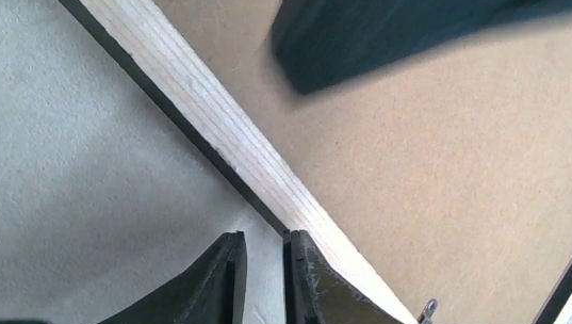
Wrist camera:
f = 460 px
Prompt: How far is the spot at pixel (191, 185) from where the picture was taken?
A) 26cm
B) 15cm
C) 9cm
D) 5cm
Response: B

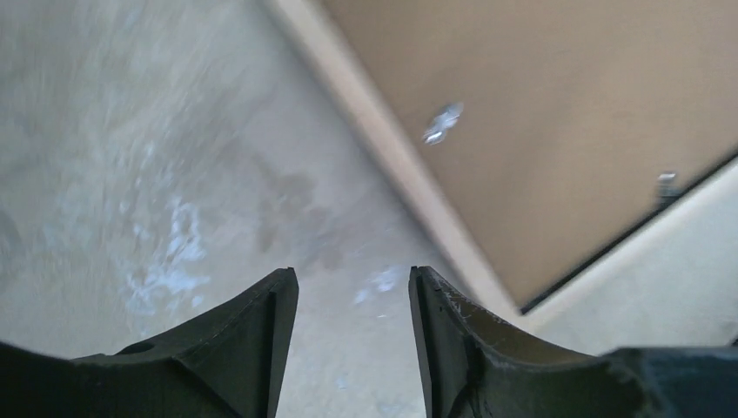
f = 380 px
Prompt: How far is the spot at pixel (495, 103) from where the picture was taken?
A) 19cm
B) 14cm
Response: A

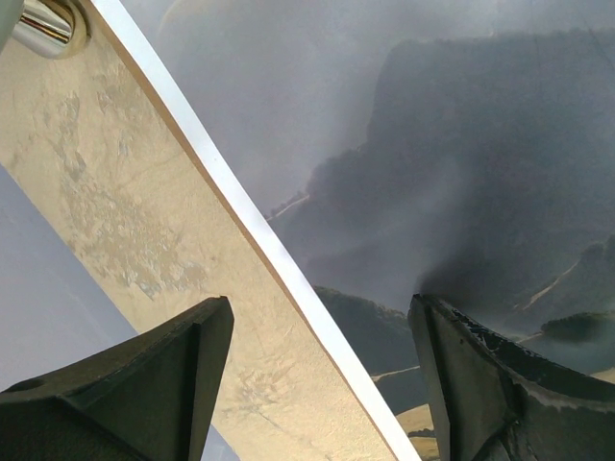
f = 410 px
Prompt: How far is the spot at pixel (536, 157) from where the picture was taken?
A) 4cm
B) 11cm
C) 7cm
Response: B

